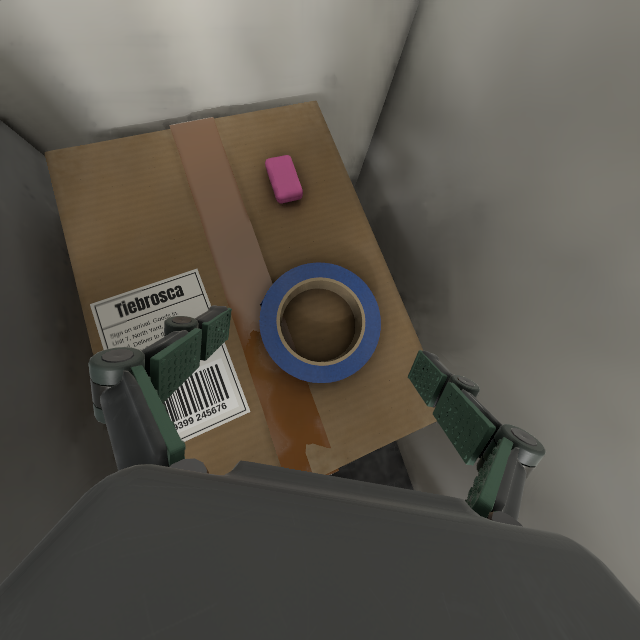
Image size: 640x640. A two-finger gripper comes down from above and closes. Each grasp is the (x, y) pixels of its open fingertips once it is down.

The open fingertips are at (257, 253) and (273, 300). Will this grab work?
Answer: No

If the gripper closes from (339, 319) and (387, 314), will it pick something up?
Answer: Yes

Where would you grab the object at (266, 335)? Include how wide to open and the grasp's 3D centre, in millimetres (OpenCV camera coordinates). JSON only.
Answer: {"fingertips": [[339, 337], [374, 362]], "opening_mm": 43, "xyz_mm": [37, 30, 229]}

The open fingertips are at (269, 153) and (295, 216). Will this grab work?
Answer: Yes

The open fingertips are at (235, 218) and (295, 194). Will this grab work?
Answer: No

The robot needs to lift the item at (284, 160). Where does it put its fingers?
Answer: [[261, 188], [306, 179]]

